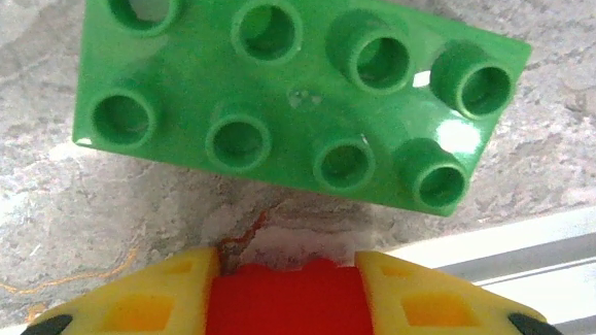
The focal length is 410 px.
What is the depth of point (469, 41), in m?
0.059
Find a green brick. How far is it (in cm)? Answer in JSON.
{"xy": [226, 64], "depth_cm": 5.6}
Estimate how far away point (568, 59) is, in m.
0.082
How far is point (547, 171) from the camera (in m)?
0.092
